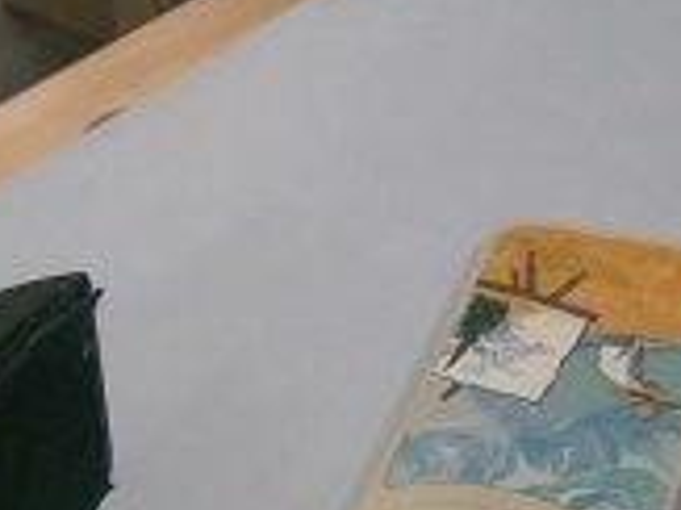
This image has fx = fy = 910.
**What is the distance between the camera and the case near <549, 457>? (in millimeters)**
236 millimeters.

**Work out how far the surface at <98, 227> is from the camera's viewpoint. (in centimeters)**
36.5 centimeters.

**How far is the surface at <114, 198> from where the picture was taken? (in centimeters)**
37.7 centimeters.

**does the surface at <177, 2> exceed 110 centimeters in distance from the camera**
Yes.

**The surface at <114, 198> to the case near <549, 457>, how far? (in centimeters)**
21.7 centimeters.

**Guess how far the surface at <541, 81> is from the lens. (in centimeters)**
39.3 centimeters.

